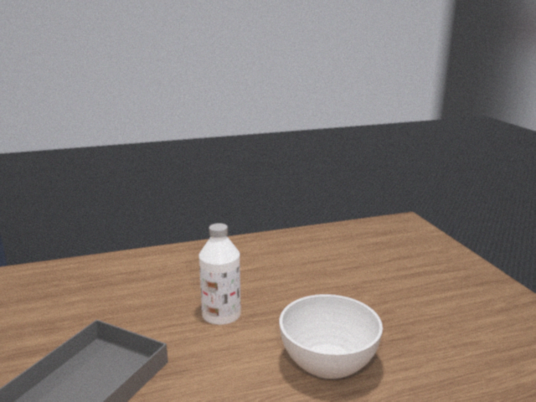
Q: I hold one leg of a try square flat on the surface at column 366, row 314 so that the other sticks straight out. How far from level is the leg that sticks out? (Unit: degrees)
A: 7
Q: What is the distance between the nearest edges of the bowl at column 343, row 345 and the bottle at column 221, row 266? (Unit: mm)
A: 112
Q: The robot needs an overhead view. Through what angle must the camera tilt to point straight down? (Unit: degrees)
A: 68
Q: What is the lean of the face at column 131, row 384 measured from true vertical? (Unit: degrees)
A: 0
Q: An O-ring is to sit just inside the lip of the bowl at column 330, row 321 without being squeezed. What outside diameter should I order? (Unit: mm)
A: 147
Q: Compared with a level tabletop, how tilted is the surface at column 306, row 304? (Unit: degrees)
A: 84
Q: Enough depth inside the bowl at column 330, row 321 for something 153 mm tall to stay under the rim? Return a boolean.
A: False
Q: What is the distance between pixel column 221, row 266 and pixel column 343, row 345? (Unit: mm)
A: 237
